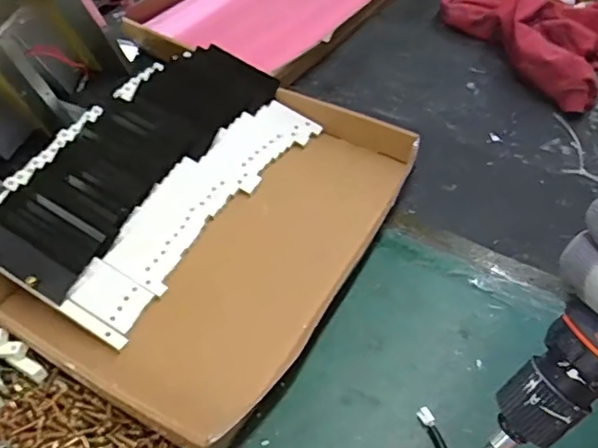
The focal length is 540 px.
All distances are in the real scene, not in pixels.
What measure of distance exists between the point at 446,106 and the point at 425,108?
0.102ft

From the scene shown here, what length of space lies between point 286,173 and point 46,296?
0.950 ft

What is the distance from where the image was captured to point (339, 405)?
0.491 metres

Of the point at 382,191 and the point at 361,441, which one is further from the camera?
the point at 382,191

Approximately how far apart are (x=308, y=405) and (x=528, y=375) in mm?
302

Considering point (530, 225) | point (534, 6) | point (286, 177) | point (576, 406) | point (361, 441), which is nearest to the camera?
point (576, 406)

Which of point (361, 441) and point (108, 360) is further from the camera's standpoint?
point (108, 360)

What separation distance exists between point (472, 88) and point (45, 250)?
0.573 metres

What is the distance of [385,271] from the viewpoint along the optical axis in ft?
1.857

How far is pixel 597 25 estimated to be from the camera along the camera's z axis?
74.8cm

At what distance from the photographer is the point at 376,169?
0.613m

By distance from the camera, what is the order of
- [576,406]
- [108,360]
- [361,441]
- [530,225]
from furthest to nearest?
[530,225]
[108,360]
[361,441]
[576,406]

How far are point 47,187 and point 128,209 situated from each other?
88 millimetres

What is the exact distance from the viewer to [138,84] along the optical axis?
0.701m

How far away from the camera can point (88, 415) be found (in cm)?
48.8

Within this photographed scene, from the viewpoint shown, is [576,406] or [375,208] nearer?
[576,406]

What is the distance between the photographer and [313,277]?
1.817ft

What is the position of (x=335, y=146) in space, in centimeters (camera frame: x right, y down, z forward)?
(4.6, -9.8, 67.6)

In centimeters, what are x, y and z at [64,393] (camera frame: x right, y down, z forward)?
(-21.4, 15.5, 50.4)

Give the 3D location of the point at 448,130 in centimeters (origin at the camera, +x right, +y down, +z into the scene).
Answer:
(19.8, -12.3, 69.8)

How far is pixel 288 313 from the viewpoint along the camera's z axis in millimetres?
538

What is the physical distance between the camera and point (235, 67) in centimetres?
71.9

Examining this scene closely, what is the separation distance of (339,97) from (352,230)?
263 millimetres
